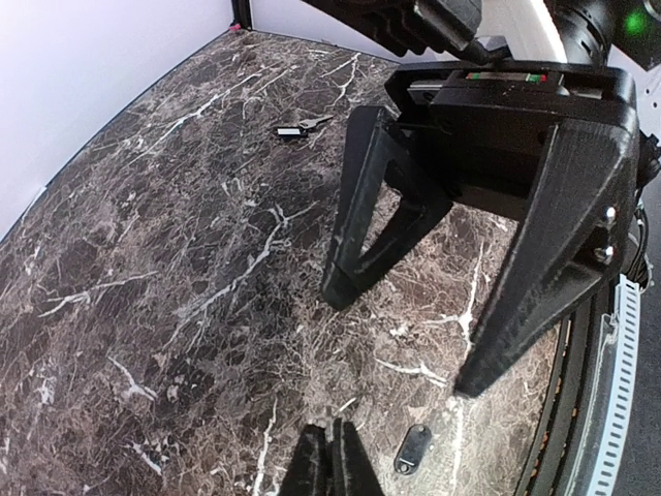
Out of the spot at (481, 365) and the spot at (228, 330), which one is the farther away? spot at (228, 330)
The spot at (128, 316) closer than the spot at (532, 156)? no
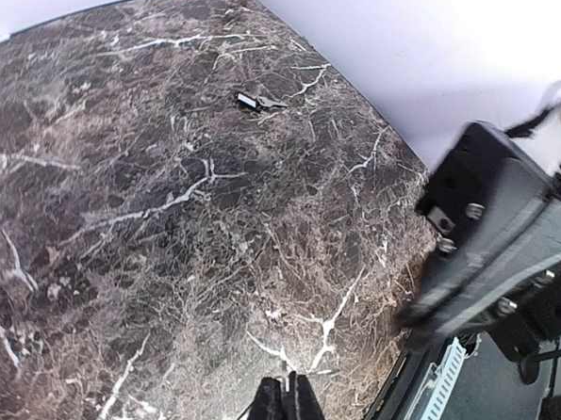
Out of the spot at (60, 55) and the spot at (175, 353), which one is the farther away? spot at (60, 55)
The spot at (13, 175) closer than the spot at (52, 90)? yes
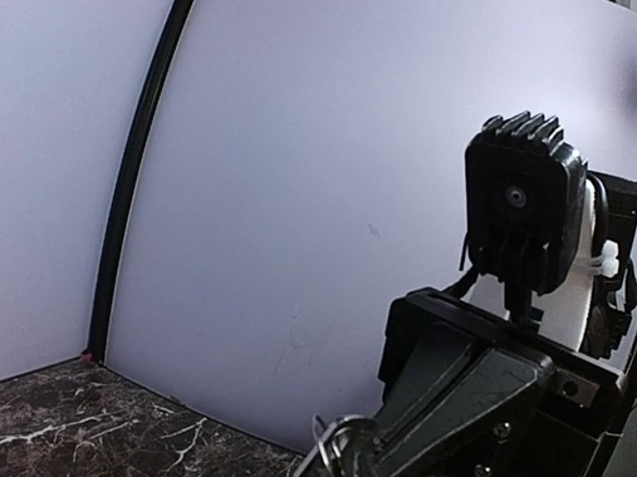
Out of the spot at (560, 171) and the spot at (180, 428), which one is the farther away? spot at (180, 428)
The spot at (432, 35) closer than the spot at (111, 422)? no
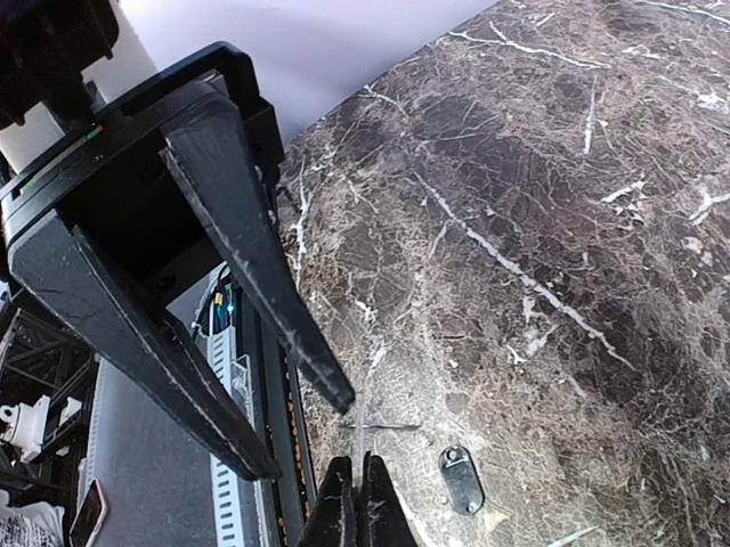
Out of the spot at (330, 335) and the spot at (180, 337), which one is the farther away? spot at (330, 335)
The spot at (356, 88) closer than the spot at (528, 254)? no
